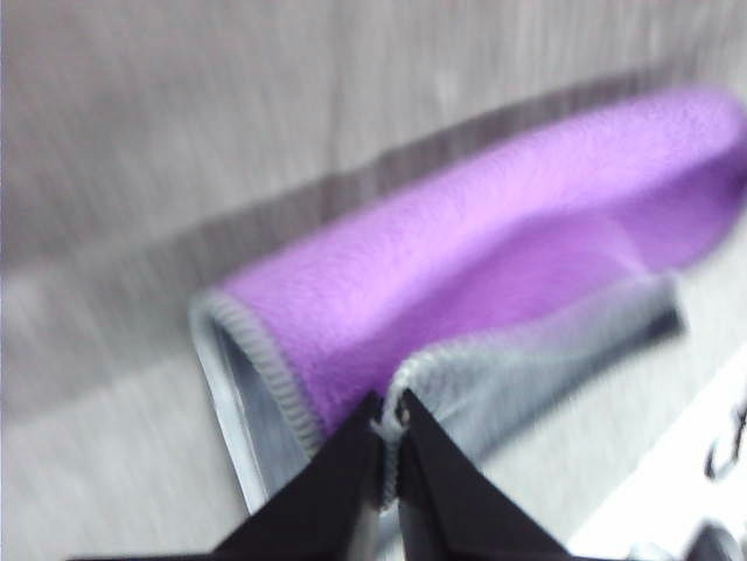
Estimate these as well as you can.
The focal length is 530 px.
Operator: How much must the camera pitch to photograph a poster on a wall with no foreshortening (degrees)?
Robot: 48°
